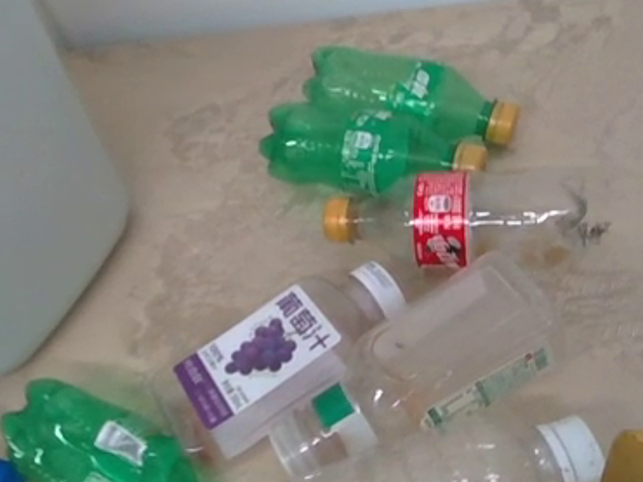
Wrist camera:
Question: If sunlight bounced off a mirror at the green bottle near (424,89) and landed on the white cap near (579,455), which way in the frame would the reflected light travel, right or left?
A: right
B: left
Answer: A: right

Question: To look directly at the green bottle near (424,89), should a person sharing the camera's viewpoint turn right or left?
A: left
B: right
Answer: B: right

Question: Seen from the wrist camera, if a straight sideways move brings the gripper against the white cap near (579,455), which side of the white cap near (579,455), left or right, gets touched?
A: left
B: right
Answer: A: left

